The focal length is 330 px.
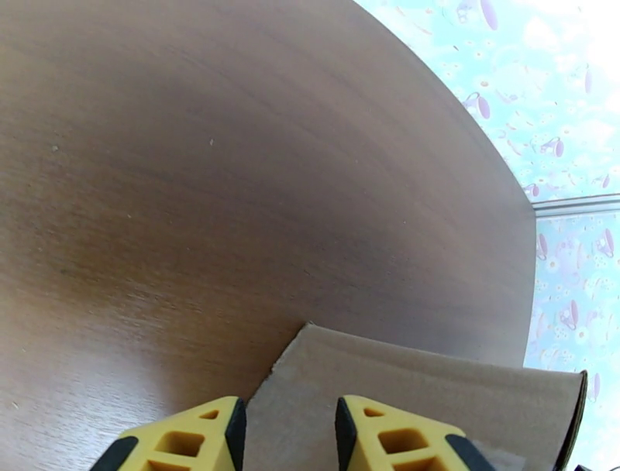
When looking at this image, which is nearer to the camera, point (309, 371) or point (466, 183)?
point (309, 371)

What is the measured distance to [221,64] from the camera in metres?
0.176

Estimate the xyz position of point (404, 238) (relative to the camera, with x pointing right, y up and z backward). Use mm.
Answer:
(92, 4, -263)

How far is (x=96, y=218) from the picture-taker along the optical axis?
0.137 metres

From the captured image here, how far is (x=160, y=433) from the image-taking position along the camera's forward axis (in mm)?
64

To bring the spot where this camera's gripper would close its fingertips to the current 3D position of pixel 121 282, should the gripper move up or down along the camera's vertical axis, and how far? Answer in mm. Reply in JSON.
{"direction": "up", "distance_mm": 30}

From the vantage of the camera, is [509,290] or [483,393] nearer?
[483,393]

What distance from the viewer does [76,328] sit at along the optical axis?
0.127 metres

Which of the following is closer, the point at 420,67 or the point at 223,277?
the point at 223,277

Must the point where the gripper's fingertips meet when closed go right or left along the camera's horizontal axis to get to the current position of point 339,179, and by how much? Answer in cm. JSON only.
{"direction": "right", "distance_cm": 2.9}

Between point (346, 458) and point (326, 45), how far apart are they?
0.268m

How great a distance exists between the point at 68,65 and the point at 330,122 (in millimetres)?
181

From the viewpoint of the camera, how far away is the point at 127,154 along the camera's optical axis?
0.146 m

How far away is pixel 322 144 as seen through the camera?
0.218 metres

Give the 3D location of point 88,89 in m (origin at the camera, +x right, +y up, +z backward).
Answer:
(-0.109, 0.082, -0.132)

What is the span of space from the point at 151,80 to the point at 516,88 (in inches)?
17.99

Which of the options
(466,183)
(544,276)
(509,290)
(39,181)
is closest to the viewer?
(39,181)

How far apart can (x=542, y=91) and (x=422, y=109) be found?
0.236 m

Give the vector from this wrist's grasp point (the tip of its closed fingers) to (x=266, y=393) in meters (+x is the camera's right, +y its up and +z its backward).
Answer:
(-0.018, -0.038, -0.085)

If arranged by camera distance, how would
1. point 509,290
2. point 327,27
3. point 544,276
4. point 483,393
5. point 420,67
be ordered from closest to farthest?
1. point 483,393
2. point 327,27
3. point 420,67
4. point 509,290
5. point 544,276

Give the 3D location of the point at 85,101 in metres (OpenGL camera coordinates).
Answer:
(-0.108, 0.074, -0.131)

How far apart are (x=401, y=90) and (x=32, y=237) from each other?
12.49 inches

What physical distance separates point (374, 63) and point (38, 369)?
33.8cm

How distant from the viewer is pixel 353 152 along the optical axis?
0.768 ft

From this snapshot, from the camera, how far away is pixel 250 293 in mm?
183

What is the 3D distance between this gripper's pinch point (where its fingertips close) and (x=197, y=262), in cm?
10.0

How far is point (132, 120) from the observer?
0.482 ft
